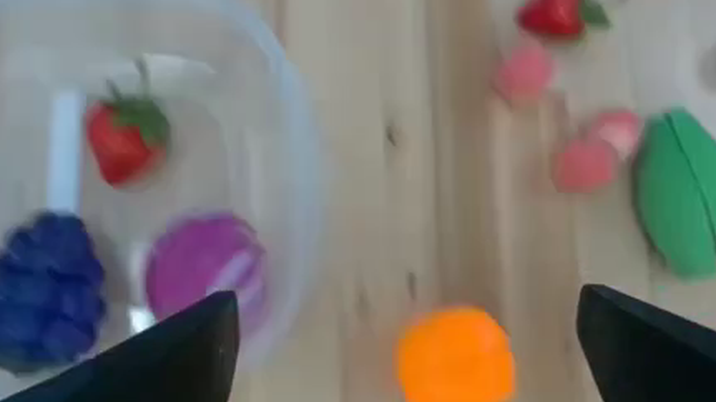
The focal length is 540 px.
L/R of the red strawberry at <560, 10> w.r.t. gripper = right
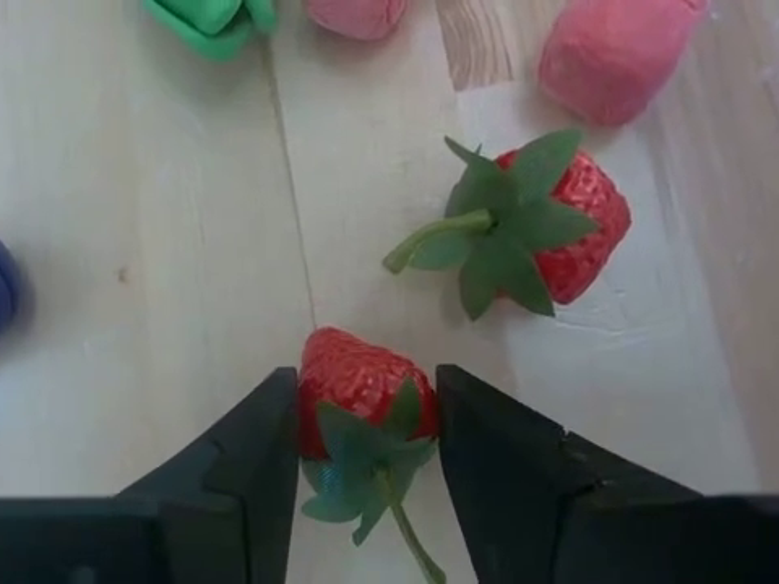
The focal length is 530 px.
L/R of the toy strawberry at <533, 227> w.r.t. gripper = right
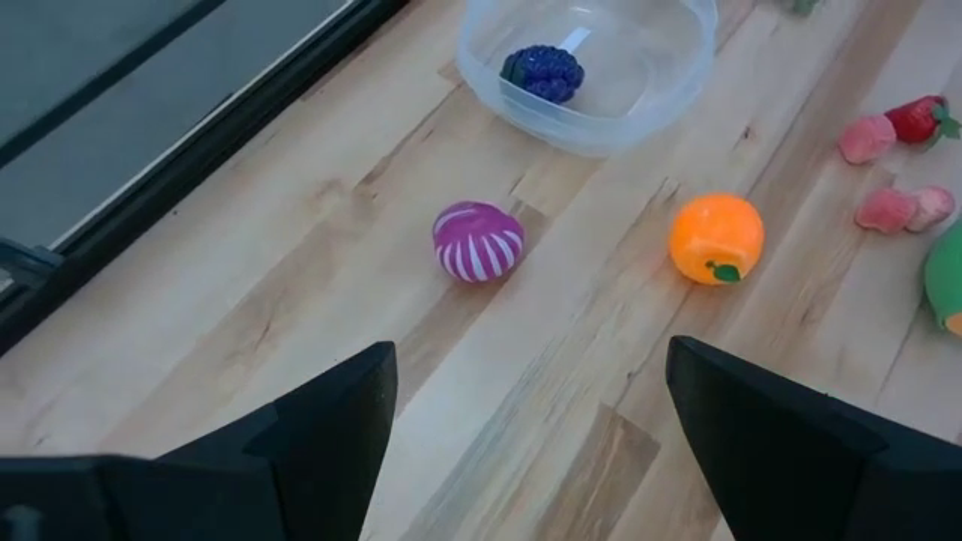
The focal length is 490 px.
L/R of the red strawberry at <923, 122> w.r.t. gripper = right
